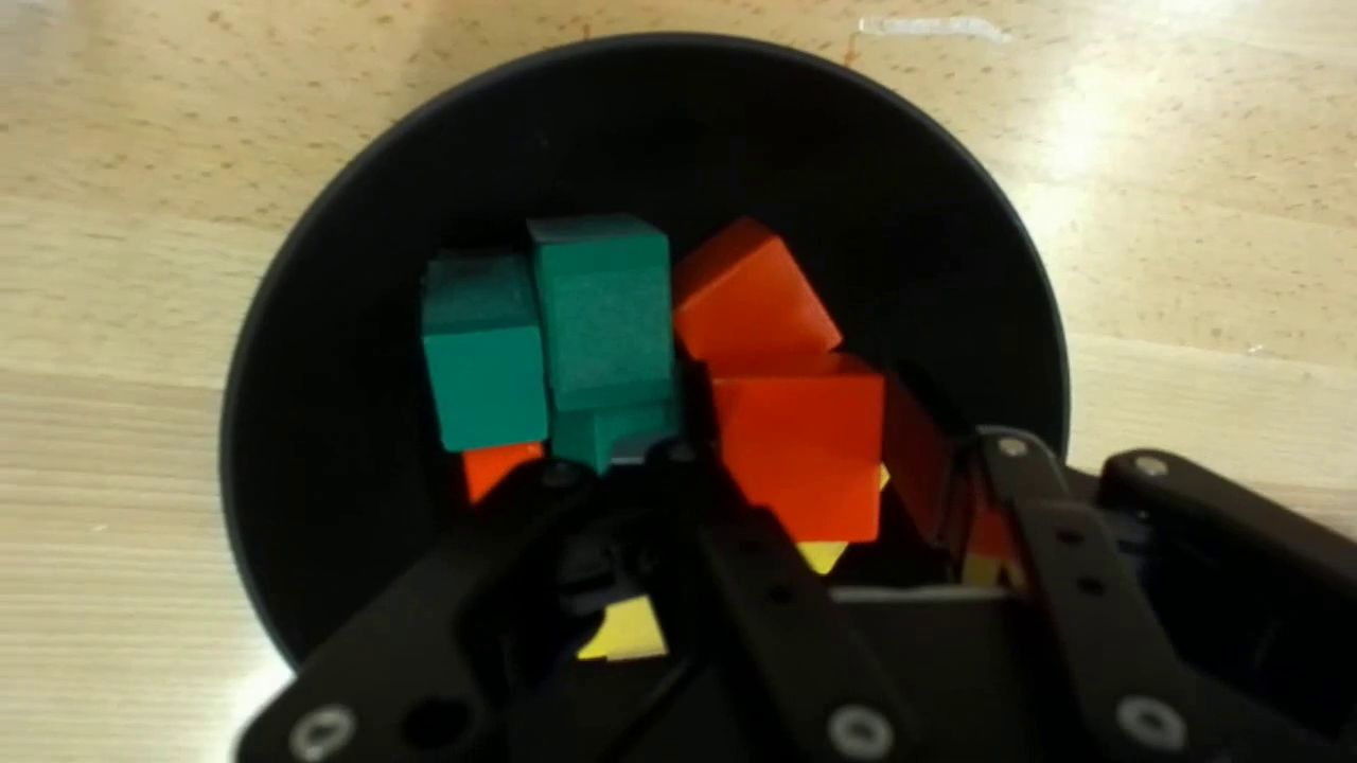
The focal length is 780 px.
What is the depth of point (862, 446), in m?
0.168
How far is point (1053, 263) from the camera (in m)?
0.231
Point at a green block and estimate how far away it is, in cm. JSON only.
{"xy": [478, 316], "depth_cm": 15.4}
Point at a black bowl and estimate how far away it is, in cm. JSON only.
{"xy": [690, 130], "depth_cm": 17.0}
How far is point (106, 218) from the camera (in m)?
0.194
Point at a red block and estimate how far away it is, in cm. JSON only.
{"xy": [746, 303], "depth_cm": 17.4}
